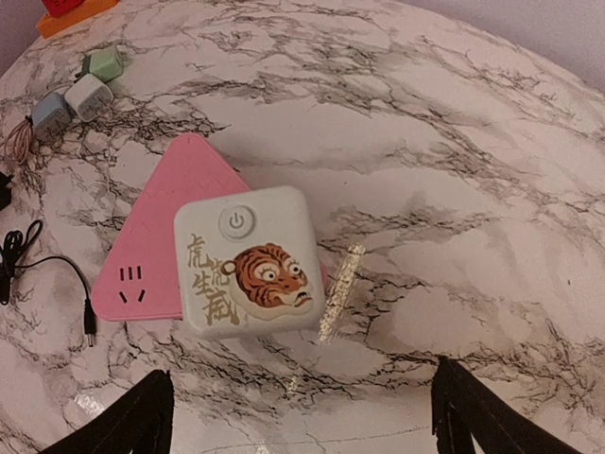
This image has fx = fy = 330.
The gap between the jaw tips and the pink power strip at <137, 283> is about 130 mm.
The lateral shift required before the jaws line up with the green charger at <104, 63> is 210 mm left.
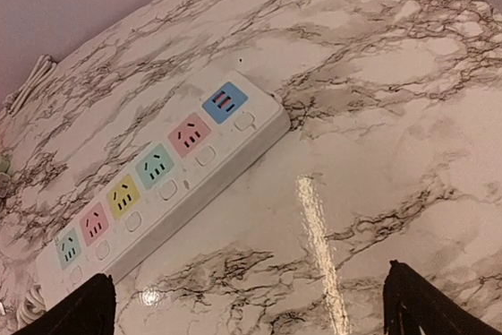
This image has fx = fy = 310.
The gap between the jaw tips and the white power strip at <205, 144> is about 170 mm.
